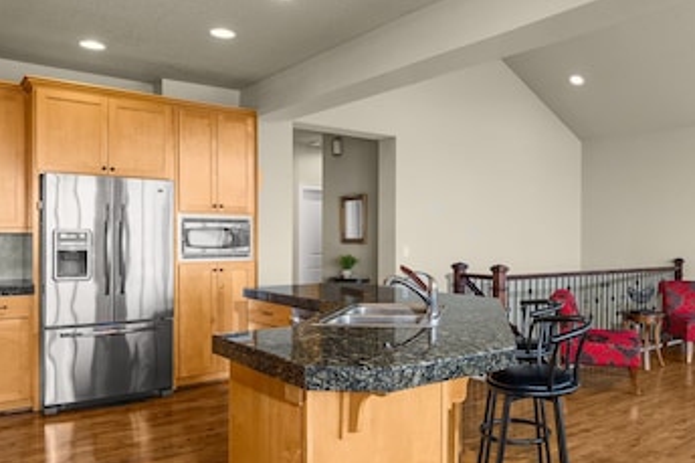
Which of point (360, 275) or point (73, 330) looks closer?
point (73, 330)

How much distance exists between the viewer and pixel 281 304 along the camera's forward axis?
382 cm

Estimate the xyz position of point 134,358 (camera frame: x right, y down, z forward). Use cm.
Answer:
(-158, 98, 508)

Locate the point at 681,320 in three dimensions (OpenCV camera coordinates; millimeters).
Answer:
(3476, 928, 5989)

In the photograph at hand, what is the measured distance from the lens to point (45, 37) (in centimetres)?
479

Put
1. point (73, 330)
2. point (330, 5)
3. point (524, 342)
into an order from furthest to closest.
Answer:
point (73, 330) > point (330, 5) > point (524, 342)

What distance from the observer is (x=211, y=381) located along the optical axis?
5538 mm

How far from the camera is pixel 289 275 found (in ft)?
20.3

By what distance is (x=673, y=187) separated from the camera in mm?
7156

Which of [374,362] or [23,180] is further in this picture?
[23,180]

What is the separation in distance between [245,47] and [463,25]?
199 centimetres

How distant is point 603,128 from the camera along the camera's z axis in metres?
7.84

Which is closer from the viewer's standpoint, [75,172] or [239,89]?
[75,172]

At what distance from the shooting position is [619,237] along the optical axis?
25.6 ft

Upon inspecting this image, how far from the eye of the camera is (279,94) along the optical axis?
5.53 metres

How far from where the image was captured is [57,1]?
4.04m

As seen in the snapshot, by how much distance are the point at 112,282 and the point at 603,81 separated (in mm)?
5548

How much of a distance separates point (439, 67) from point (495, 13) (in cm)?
73

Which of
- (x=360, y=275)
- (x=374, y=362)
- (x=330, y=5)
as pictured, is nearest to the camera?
(x=374, y=362)

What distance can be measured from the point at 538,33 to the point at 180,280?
11.6ft

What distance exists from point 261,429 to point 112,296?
10.8 feet

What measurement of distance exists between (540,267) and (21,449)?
5974 millimetres

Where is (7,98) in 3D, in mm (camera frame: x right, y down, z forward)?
(-2437, -975, 5038)
